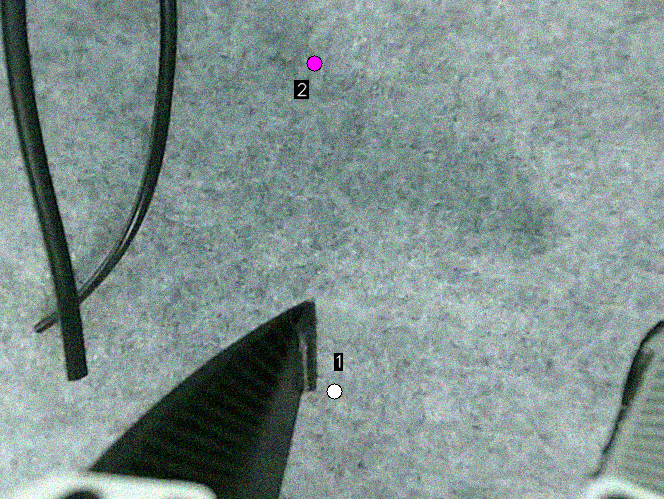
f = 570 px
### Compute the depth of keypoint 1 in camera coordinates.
roughly 15.9 cm

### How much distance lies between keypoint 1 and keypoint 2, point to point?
roughly 8.8 cm

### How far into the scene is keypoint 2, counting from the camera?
roughly 14.5 cm

